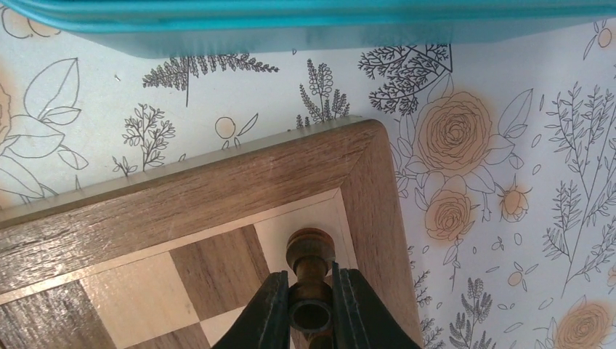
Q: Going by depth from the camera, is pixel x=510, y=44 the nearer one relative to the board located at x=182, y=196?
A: no
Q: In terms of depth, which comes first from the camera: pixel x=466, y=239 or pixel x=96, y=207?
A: pixel x=96, y=207
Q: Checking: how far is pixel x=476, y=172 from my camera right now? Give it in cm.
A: 15.4cm
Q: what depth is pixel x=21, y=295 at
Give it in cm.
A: 9.9cm
